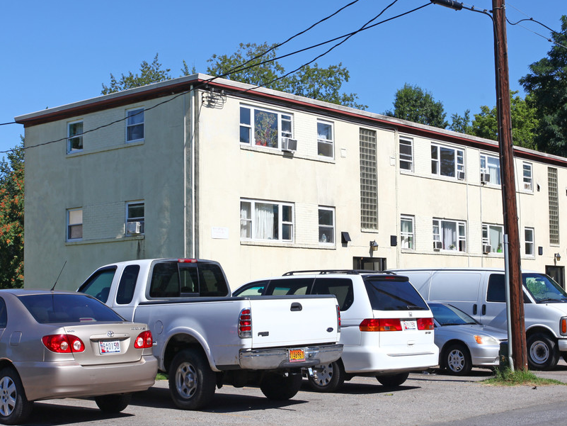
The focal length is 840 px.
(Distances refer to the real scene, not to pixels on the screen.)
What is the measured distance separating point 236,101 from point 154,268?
1310 centimetres

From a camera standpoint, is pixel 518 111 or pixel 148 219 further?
pixel 518 111

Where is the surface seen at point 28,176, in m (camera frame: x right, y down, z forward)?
(-8.65, -1.25, 28.96)

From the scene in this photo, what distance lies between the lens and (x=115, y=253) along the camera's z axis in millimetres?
26090

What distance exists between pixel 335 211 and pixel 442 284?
28.2 feet

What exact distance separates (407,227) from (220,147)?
916cm

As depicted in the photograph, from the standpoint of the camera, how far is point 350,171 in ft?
93.0

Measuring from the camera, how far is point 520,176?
117ft

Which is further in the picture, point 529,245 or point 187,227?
point 529,245

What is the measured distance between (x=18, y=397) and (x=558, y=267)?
3148 cm

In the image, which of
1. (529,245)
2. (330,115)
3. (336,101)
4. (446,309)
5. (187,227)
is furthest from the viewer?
(336,101)

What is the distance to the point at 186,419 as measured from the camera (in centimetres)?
1046

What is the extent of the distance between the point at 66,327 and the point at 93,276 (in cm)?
366

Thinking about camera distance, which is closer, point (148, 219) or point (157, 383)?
point (157, 383)

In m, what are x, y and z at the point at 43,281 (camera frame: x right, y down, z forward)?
(-7.93, 2.25, 28.16)

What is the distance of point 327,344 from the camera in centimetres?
1151

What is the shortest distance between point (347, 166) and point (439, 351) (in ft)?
44.4

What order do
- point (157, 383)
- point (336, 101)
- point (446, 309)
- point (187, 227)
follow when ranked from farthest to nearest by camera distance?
point (336, 101), point (187, 227), point (446, 309), point (157, 383)

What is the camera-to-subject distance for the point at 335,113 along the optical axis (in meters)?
28.1

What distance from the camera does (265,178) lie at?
25.7m

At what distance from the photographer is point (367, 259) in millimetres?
28835

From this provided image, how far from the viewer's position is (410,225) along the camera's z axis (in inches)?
1210

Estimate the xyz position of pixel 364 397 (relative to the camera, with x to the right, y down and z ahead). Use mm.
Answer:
(1260, 2848, 12943)
